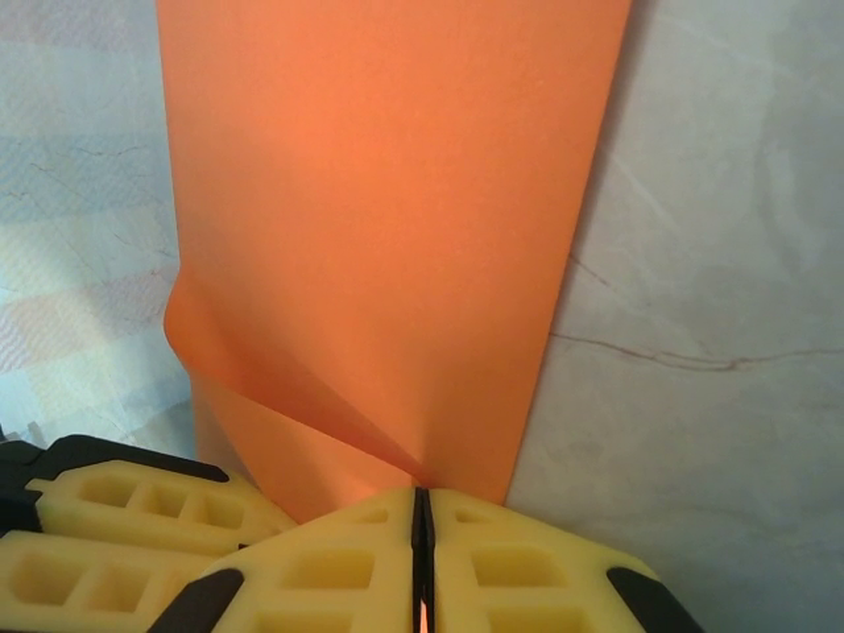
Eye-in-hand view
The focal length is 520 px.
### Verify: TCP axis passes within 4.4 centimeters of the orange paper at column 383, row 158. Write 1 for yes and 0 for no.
0

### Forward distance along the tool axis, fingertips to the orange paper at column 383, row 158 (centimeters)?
1.1 centimeters.

